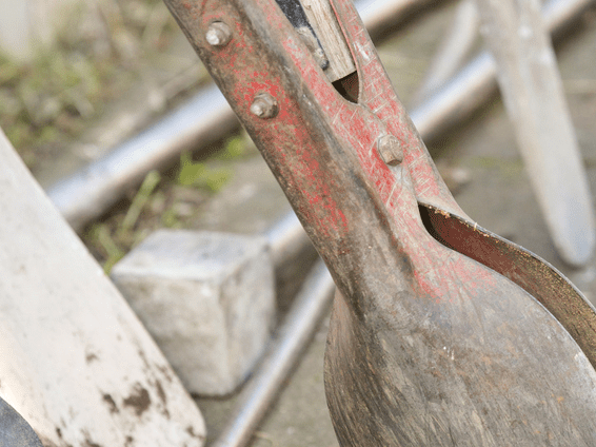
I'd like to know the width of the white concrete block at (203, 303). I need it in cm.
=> 8.4
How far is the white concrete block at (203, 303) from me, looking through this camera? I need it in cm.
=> 109.6
